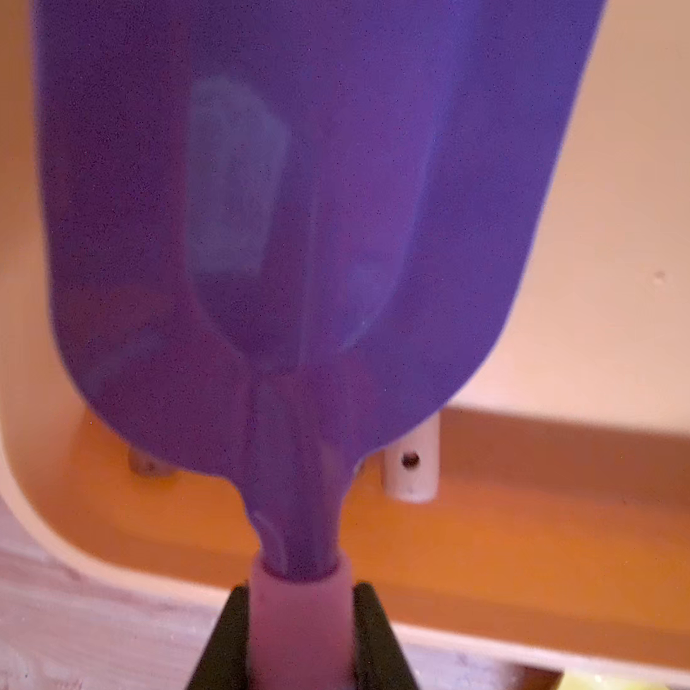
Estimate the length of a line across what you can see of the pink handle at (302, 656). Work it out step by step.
Physical span ~ 1.8 cm
Edges: (247, 656), (353, 656)
Span in pixels = 353 - 247 = 106 px
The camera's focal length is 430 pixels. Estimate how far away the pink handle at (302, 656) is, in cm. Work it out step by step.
Depth = focal length * physical span / span in pixels = 430 * 1.8 / 106 = 7.3 cm
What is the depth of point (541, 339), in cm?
18.2
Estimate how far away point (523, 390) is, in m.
0.189
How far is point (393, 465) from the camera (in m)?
0.163
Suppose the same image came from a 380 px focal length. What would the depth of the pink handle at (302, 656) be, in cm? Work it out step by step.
Depth = focal length * physical span / span in pixels = 380 * 1.8 / 106 = 6.5 cm
